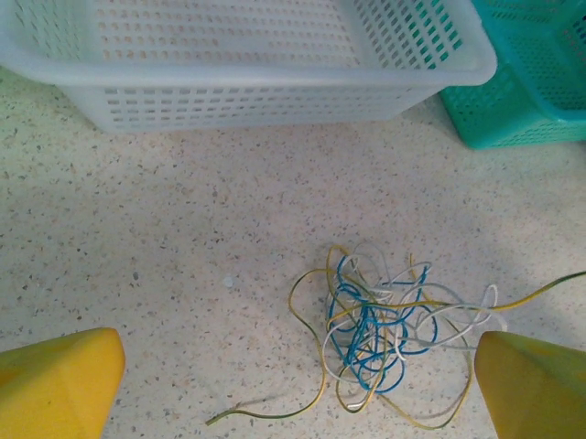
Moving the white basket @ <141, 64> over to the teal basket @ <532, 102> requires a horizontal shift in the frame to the right.
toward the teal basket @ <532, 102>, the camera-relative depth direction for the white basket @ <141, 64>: farther
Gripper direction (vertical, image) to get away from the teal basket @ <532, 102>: down.
